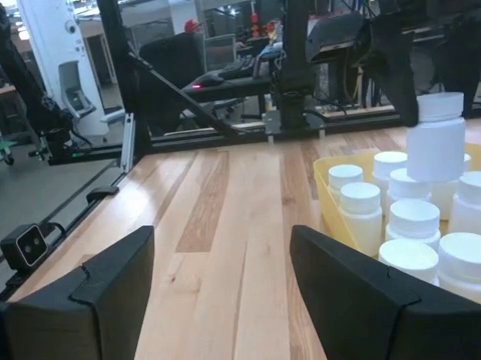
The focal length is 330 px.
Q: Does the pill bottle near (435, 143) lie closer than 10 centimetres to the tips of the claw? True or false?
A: False.
